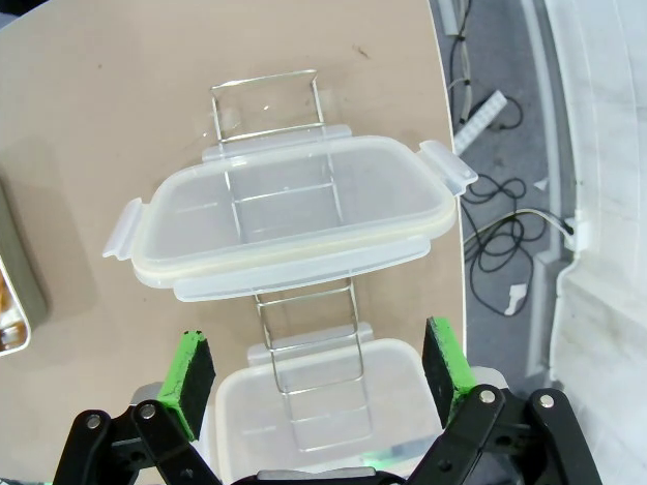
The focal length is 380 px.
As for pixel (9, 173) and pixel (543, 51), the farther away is pixel (543, 51).
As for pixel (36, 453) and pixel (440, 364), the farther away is pixel (36, 453).
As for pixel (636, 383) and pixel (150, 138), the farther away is pixel (636, 383).
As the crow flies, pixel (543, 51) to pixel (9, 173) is 184.7 cm.
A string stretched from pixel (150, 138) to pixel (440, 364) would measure 29.8 cm.
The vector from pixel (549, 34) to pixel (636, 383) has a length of 154.3 cm.
